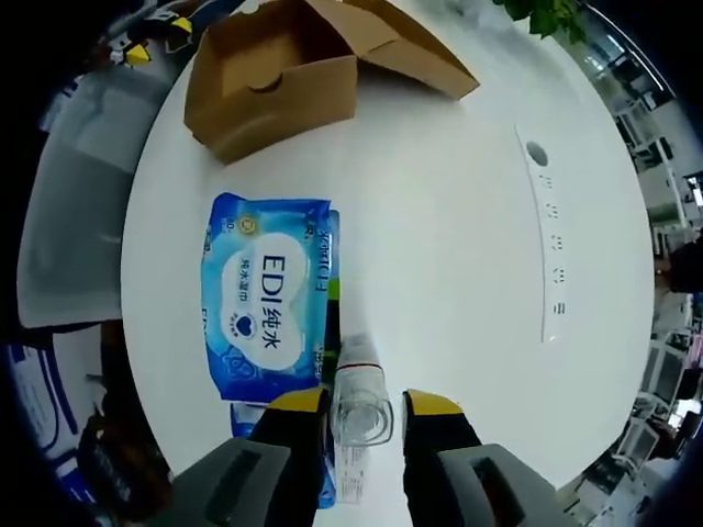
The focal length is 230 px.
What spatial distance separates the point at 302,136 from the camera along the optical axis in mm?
207

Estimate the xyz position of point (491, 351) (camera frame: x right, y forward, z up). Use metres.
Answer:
(0.139, 0.214, -0.076)

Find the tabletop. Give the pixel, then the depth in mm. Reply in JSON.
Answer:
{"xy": [439, 220], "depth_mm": 212}

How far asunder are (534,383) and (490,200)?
0.236 metres

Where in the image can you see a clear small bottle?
[360,401]

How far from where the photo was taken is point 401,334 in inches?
8.27

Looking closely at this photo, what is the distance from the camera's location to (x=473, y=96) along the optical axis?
0.216 meters

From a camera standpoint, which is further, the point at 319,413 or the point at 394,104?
the point at 394,104

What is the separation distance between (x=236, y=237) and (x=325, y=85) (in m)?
0.154

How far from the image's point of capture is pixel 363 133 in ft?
0.689

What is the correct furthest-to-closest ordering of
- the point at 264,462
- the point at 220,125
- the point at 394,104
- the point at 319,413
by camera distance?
the point at 394,104 → the point at 220,125 → the point at 319,413 → the point at 264,462

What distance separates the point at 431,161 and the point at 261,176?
0.176 m

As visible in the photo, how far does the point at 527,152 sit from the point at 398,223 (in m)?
0.227

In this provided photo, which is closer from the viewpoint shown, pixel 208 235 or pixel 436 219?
pixel 208 235

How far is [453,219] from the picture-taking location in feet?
0.699

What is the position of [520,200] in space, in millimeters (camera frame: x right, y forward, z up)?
(187, 217, 96)

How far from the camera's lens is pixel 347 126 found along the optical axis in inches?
8.24

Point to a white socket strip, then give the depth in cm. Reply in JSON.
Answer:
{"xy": [549, 236], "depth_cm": 21.9}

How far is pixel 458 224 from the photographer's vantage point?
0.213m

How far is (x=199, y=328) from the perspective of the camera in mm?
200

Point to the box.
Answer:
(275,88)
